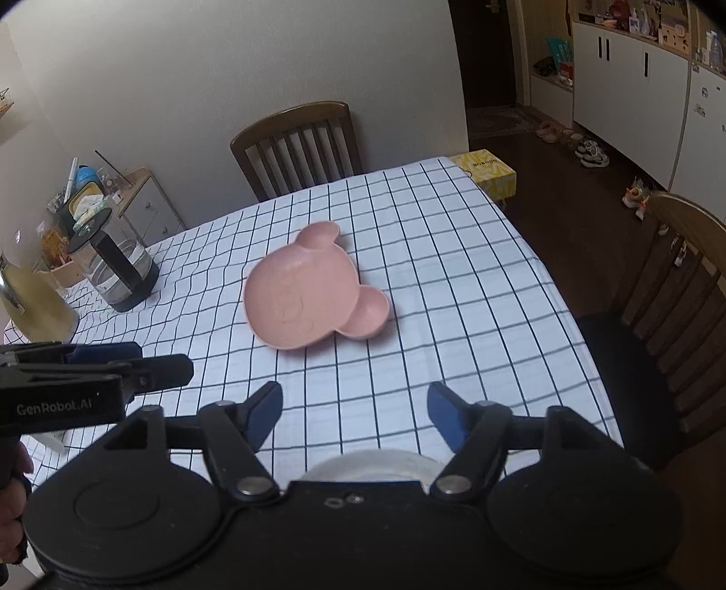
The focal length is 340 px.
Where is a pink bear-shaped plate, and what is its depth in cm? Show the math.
Pixel: (303, 293)
Endpoints: (257, 336), (356, 269)
Apparent size = √((356 − 257)² + (336 − 269)²) = 120 px
Actual size ≈ 15.0 cm
Depth = focal length × actual size / apparent size = 340 × 15.0 / 120 = 42.5 cm
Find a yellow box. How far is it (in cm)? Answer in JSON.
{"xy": [488, 170], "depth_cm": 112.6}
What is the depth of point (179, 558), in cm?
3.4
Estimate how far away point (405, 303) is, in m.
0.407
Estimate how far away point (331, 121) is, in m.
1.082
